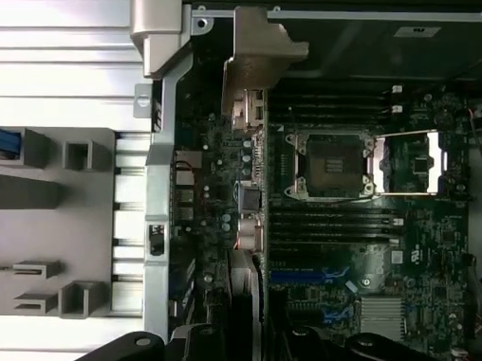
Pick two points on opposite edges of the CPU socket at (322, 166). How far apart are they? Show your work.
Real span ≈ 7.6 cm
Edge pixels: (295, 166), (368, 166)
Span in pixels = 368 - 295 = 73 px
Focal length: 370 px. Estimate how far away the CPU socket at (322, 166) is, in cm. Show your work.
Distance from the camera = focal length × real span / span in pixels = 370 × 7.6 / 73 = 38.5 cm
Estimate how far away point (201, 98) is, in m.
0.397
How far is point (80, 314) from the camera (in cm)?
37.4
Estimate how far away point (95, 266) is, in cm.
40.9
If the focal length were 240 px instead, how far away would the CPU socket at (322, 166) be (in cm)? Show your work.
Distance from the camera = focal length × real span / span in pixels = 240 × 7.6 / 73 = 25.0 cm
